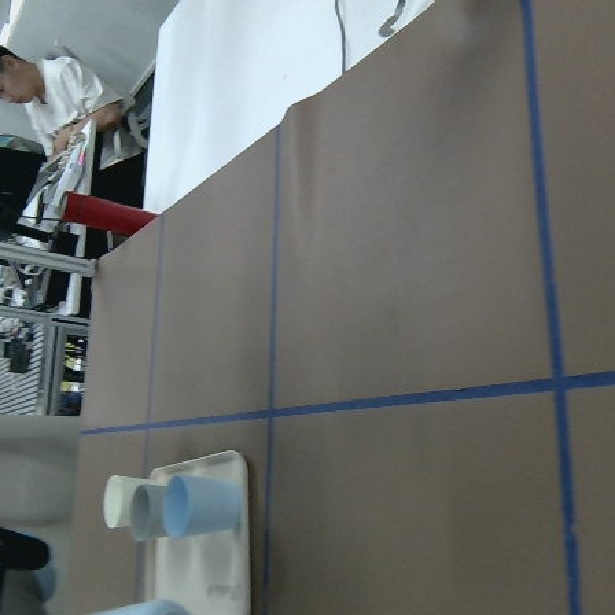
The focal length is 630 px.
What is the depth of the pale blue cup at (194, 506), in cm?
81.2
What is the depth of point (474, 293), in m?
0.549
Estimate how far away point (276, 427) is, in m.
0.776
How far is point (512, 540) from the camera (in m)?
0.483
